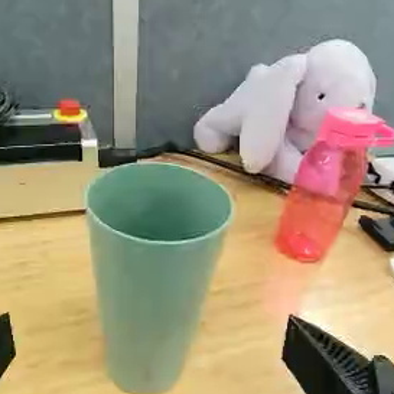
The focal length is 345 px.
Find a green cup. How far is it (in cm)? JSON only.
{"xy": [159, 260], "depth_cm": 17.6}
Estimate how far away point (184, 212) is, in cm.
24.5
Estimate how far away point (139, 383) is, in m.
0.265
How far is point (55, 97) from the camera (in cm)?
57.2
